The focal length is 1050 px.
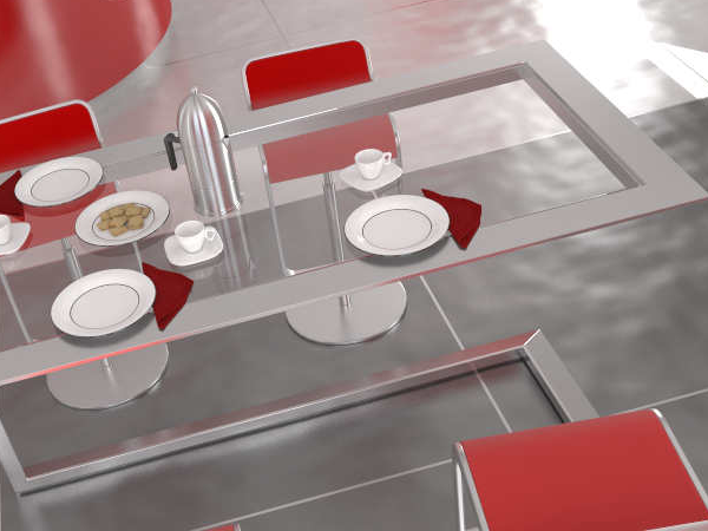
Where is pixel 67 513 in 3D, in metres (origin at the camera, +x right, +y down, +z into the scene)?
(-0.83, 0.72, 2.95)

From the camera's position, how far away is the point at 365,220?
2.21 m

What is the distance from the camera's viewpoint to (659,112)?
436cm

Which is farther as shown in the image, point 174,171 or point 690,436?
point 690,436

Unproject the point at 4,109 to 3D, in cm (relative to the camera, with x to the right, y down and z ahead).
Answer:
(-154, -69, 455)

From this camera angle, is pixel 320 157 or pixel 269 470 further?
pixel 269 470

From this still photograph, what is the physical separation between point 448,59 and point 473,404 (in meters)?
2.25

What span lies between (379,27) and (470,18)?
444 millimetres

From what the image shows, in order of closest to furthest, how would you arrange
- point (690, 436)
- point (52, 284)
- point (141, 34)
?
point (52, 284)
point (690, 436)
point (141, 34)

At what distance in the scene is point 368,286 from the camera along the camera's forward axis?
6.69 ft

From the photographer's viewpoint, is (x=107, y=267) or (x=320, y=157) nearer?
(x=107, y=267)

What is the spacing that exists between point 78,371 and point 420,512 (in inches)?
50.9

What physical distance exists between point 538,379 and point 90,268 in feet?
5.02

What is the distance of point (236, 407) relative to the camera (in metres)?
3.24

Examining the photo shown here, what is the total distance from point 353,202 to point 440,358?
1143mm

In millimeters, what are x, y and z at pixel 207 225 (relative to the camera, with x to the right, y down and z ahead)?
(-319, -86, 2263)

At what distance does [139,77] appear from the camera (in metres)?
5.15

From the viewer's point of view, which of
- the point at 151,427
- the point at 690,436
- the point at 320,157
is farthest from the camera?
the point at 151,427

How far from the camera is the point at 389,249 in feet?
6.94

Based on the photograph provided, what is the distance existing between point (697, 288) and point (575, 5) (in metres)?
2.21

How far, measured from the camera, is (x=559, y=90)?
101 inches

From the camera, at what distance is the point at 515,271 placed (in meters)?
3.64

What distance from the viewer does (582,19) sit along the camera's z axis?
5.10 metres
